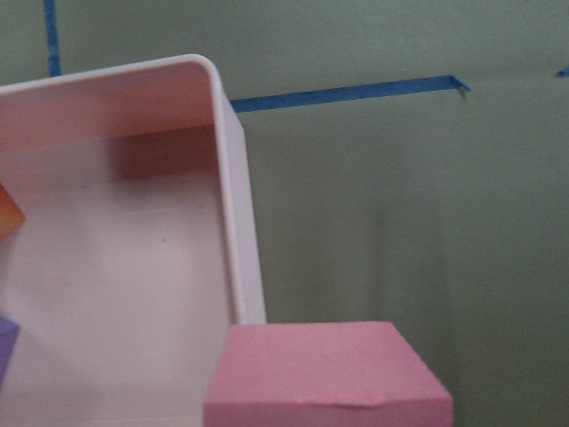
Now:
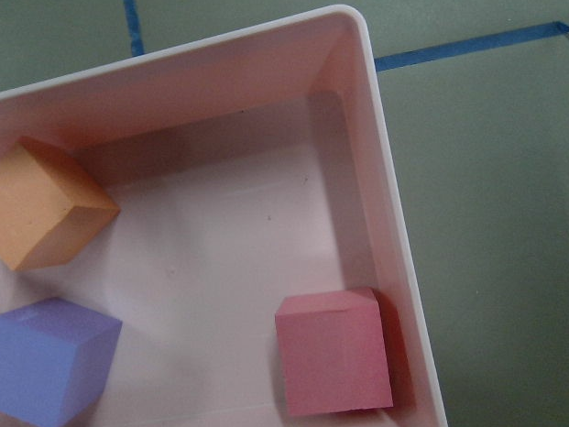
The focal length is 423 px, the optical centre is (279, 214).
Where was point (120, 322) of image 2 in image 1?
[18, 327]
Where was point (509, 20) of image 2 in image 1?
[406, 70]
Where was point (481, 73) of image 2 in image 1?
[374, 119]
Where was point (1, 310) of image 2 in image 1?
out of view
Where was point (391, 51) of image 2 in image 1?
[293, 90]
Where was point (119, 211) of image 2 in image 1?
[25, 220]
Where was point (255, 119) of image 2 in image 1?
[158, 144]
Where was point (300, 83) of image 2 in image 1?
[195, 115]
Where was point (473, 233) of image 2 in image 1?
[352, 272]
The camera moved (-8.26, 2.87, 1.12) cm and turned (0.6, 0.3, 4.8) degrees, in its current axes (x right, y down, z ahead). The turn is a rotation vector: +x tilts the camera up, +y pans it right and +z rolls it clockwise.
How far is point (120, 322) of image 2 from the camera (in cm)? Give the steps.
In image 1: (18, 327)
Lens distortion: small
Without the rotation = (18, 327) rotated by (-0.6, -0.3, -4.8) degrees = (25, 354)
Shift in x = 25 - 120 = -95 px
Pixels from centre = 25 - 279 = -254 px
Depth = (focal length · move right - pixels from centre · move ahead) / shift = (423 · (-8.26) - (-254) · 1.12) / (-95) = (-3493.98 - (-284.48)) / (-95) = -3209.5 / (-95) = 33.8 cm
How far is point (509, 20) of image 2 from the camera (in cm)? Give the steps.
In image 1: (406, 70)
Lens distortion: small
Without the rotation = (406, 70) rotated by (-0.6, -0.3, -4.8) degrees = (391, 65)
Shift in x = 391 - 509 = -118 px
Pixels from centre = 391 - 279 = 112 px
Depth = (focal length · move right - pixels from centre · move ahead) / shift = (423 · (-8.26) - 112 · 1.12) / (-118) = (-3493.98 - 125.44) / (-118) = -3619.42 / (-118) = 30.7 cm
